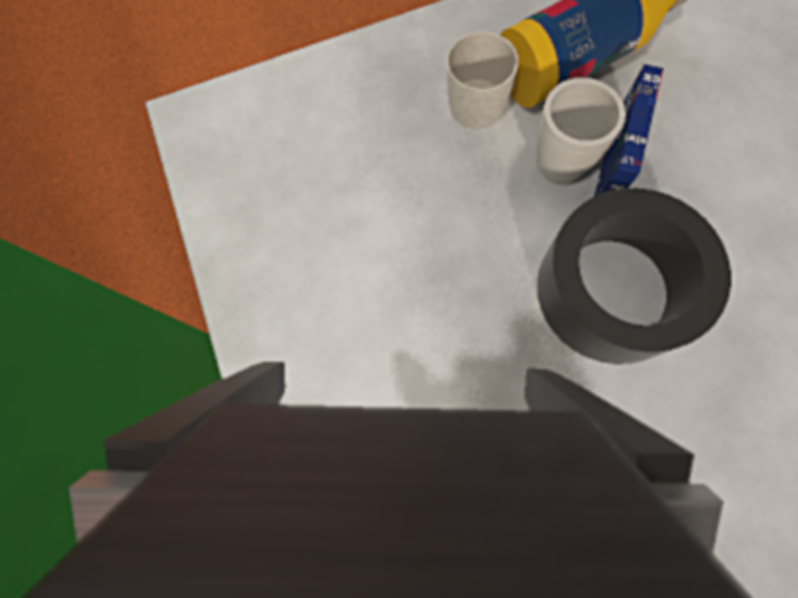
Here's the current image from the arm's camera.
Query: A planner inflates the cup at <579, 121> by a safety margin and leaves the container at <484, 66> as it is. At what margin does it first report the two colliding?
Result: approximately 1.4 in
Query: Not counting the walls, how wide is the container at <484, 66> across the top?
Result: approximately 1.9 in
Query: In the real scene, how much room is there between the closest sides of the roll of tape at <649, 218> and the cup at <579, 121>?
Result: approximately 1.0 in
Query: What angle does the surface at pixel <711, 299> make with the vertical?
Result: approximately 89°
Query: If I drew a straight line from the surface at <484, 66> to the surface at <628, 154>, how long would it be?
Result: approximately 5.7 in
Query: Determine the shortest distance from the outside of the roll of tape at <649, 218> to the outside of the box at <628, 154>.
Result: approximately 0.2 in
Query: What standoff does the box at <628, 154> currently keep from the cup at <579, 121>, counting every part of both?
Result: approximately 0.2 in
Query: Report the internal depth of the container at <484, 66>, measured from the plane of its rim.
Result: approximately 1.6 in
